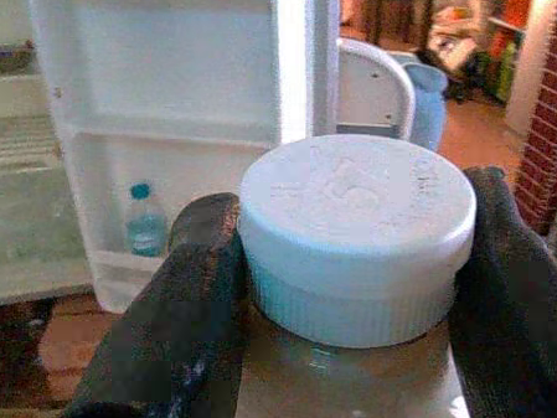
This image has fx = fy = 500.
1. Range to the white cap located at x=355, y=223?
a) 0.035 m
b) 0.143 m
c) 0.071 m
c) 0.071 m
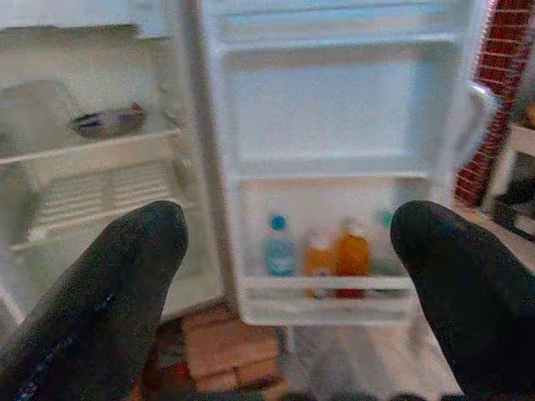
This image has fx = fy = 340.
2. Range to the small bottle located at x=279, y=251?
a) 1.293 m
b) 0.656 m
b) 0.656 m
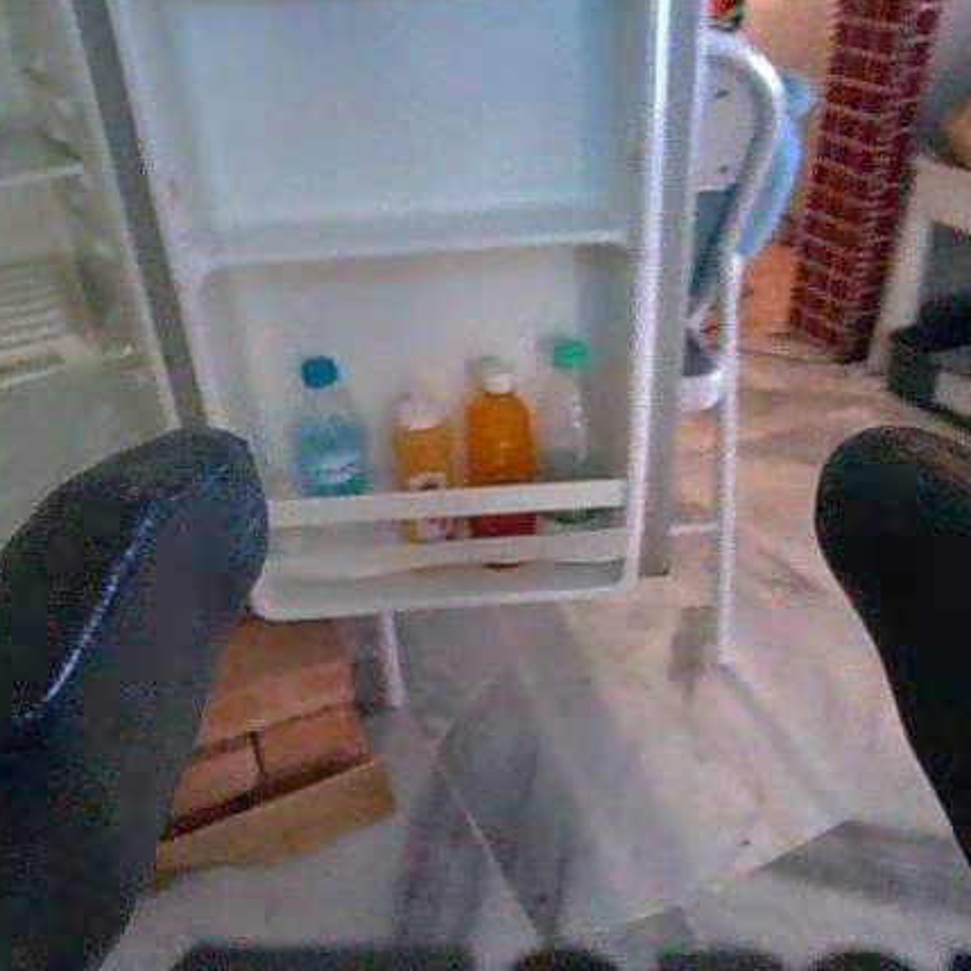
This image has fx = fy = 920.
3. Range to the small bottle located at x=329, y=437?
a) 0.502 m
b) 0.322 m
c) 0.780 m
c) 0.780 m
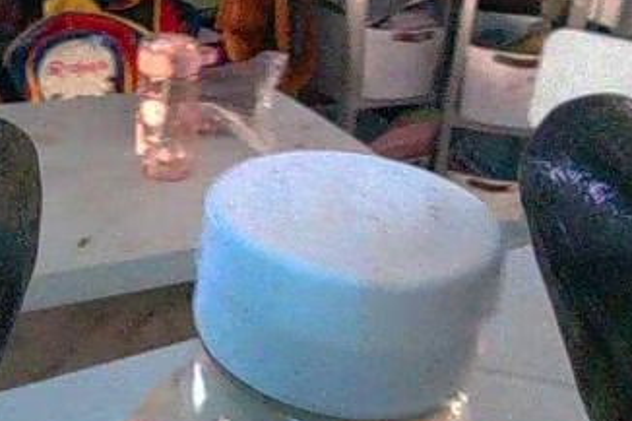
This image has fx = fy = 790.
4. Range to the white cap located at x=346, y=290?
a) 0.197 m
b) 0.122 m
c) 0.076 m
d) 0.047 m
c) 0.076 m
